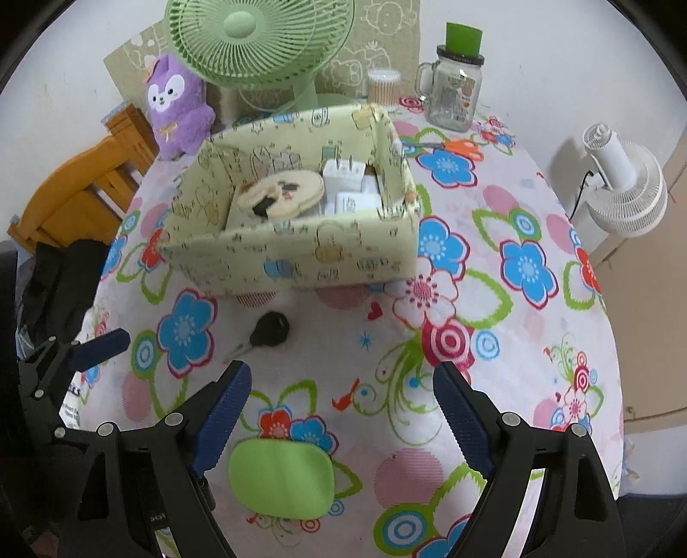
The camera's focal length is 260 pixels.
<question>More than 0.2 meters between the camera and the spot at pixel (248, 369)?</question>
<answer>nope</answer>
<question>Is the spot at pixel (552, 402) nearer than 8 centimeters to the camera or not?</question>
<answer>nope</answer>
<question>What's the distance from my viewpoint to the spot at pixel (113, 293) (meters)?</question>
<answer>0.273</answer>
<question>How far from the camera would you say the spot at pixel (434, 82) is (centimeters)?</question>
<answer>28.0</answer>
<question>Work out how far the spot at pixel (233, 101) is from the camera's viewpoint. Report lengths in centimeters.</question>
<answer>38.6</answer>
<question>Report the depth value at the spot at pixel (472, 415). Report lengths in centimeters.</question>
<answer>7.5</answer>
